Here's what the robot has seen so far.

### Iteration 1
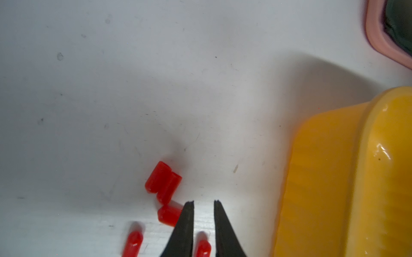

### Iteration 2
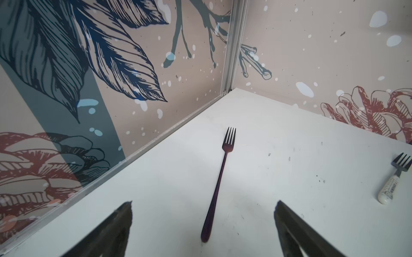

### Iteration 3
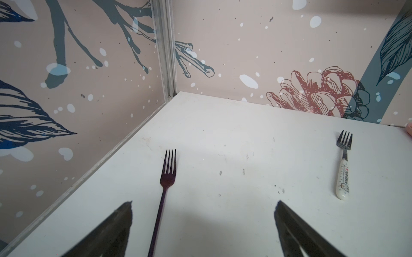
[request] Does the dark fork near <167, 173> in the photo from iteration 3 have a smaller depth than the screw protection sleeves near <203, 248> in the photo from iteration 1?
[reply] Nope
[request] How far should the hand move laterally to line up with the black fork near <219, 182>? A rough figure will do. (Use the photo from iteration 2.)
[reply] Right 3 centimeters
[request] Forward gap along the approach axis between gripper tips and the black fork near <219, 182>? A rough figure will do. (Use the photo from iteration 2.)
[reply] 12 centimeters
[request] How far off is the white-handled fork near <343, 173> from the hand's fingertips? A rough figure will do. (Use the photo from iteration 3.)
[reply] 28 centimeters
